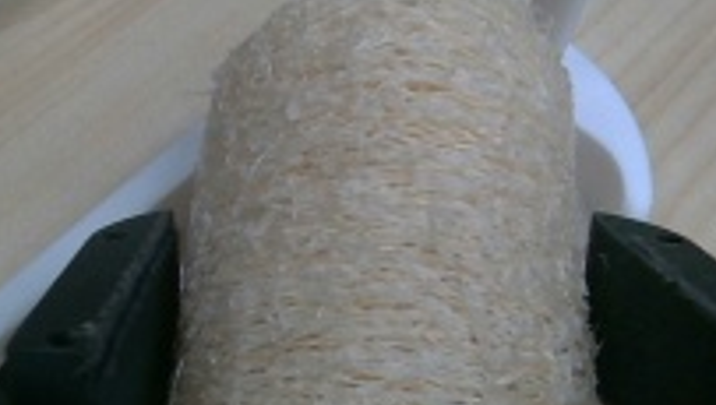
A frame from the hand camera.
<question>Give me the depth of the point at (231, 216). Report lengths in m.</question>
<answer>0.070 m</answer>
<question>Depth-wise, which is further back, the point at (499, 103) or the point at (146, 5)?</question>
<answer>the point at (146, 5)</answer>
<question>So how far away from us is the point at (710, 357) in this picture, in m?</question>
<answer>0.070 m</answer>
